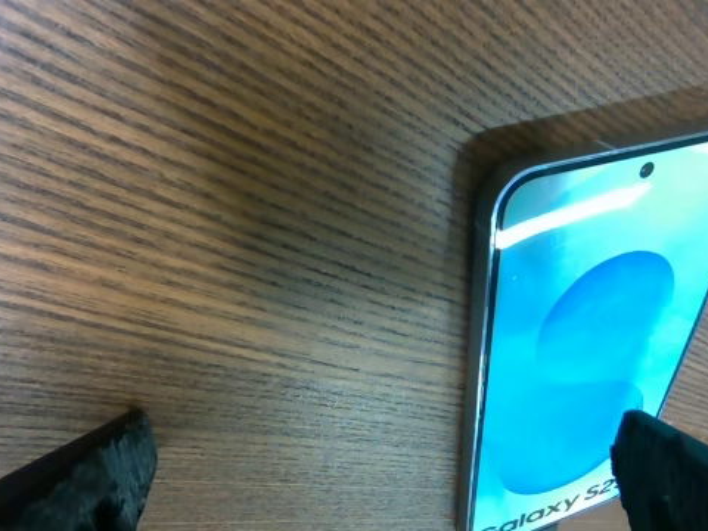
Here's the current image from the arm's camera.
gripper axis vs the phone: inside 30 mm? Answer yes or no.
no

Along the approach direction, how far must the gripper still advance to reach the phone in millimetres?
26

